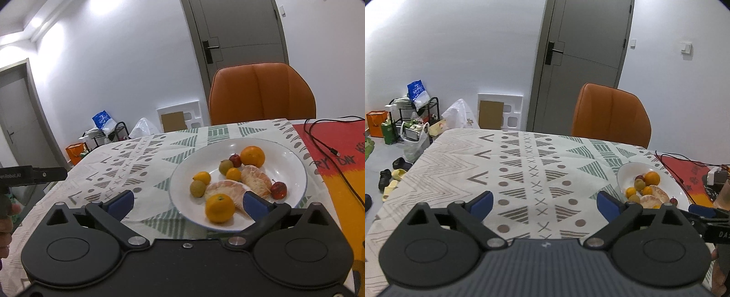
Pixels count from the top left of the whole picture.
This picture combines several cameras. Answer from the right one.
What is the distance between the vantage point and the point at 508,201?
0.899 ft

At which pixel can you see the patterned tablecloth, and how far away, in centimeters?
(511, 173), 34.2 centimeters

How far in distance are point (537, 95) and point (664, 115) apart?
116.9 centimetres

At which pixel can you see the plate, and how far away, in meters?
[627,173], 0.369 meters

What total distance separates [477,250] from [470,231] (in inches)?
0.59

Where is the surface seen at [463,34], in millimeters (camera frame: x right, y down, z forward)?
(-785, -1132, 1186)

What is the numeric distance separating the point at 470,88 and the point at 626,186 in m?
1.646

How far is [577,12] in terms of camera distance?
119.2cm

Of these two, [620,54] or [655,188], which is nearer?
[655,188]

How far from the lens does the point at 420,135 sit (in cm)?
122.7

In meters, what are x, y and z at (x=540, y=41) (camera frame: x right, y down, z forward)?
(-0.050, -1.035, 1.335)

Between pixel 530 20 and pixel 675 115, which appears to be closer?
pixel 675 115

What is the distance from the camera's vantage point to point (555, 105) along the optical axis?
1692mm

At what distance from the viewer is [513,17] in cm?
117.7

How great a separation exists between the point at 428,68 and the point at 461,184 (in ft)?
5.714

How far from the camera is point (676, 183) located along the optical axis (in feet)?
1.118

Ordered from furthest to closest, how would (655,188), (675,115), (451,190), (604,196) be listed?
(675,115) → (655,188) → (451,190) → (604,196)

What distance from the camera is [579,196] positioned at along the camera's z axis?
0.316 meters

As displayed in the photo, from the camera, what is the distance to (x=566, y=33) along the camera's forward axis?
1.310 m
